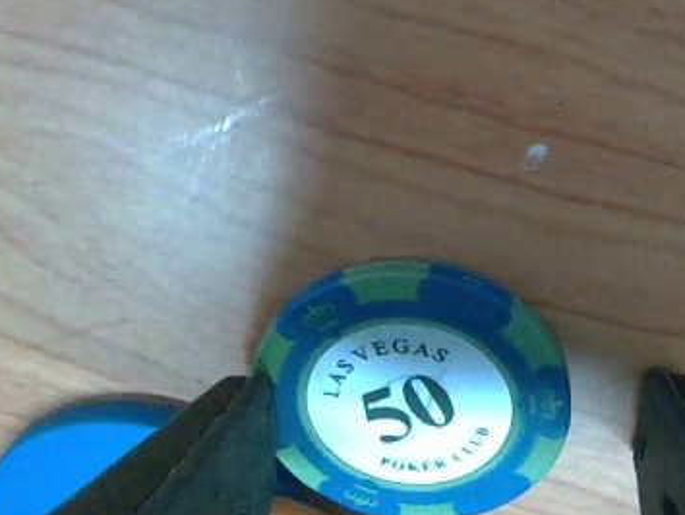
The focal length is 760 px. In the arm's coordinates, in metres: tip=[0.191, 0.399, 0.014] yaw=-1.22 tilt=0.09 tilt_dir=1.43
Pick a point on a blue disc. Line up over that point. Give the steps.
Blue disc: pixel (422, 393)
Where the gripper would land: (456, 414)
Offset right in the picture ~ -0.004 m
Offset up in the picture ~ 0.005 m
Picture right, in the arm's axes = (cos(yaw), sin(yaw)) = (cos(-1.22), sin(-1.22)) = (0.344, -0.939)
Picture up, in the arm's axes = (-sin(yaw), cos(yaw)) = (0.939, 0.344)
Move = offset right * picture right + offset up * picture up = -0.004 * (0.344, -0.939) + 0.005 * (0.939, 0.344) = (0.003, 0.005) m
Target = tip + move = (0.191, 0.399) + (0.003, 0.005) = (0.194, 0.404) m
Distance to move = sqrt(0.003**2 + 0.005**2) = 0.006 m
Lined up already (within 0.02 m)? 0.006 < 0.02, so yes
